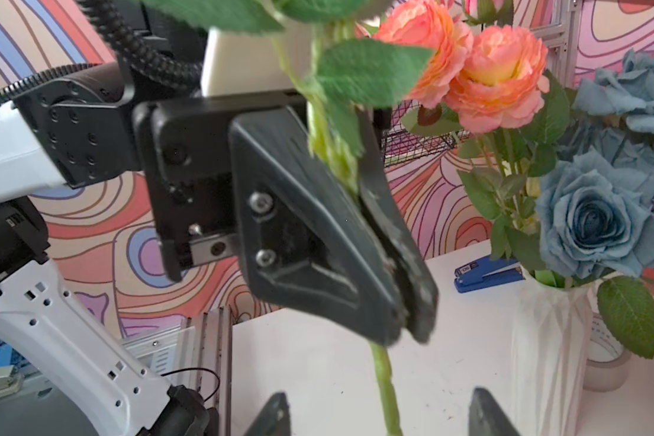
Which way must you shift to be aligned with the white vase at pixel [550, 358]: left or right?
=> right
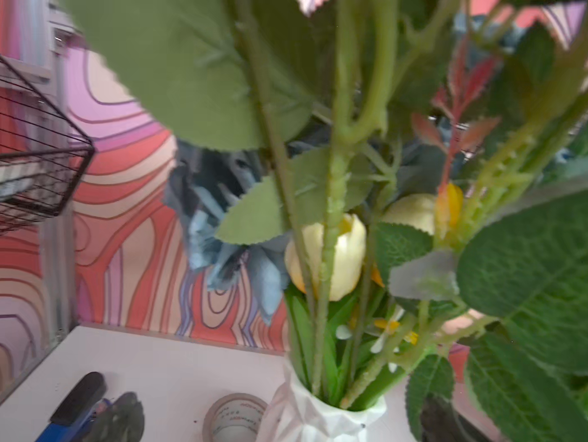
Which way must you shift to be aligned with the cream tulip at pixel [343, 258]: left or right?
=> right
